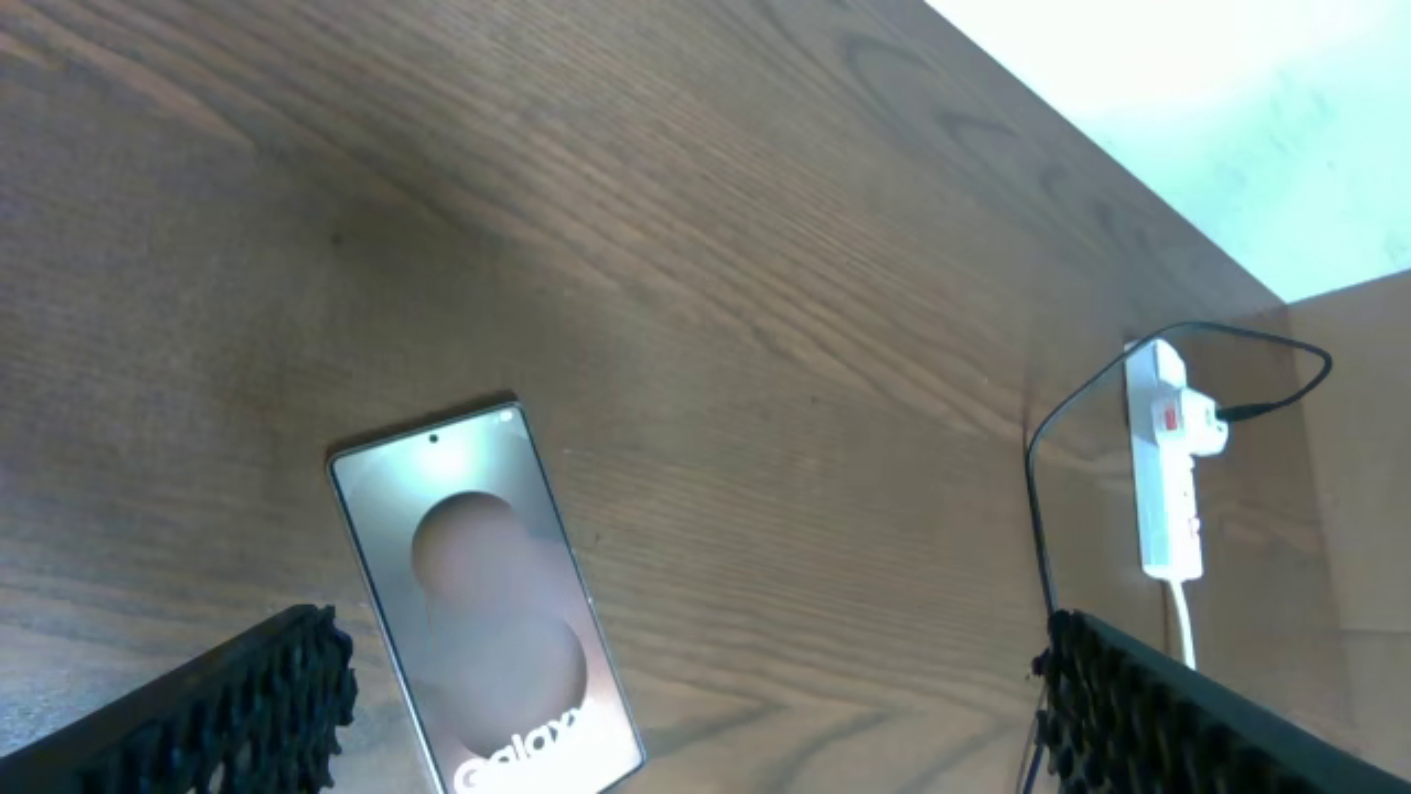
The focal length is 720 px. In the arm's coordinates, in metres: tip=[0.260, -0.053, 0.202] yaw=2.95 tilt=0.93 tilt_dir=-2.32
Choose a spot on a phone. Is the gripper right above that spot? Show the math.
Phone: pixel (501, 660)
Where the gripper would land: (377, 623)
Offset right in the picture ≈ 0.046 m
Offset up in the picture ≈ -0.013 m
Picture right, in the arm's axes = (cos(yaw), sin(yaw)) = (cos(2.95), sin(2.95)) = (-0.982, 0.190)
Picture up, in the arm's axes = (-sin(yaw), cos(yaw)) = (-0.190, -0.982)
Move = offset right × picture right + offset up × picture up = 0.046 × (-0.982, 0.190) + (-0.013) × (-0.190, -0.982) = (-0.043, 0.022) m
New position = tip + move = (0.260, -0.053) + (-0.043, 0.022) = (0.217, -0.031) m
Length of the move = √((-0.043)² + 0.022²) = 0.048 m
Lined up (within 0.02 m)? 0.048 ≥ 0.02, so no
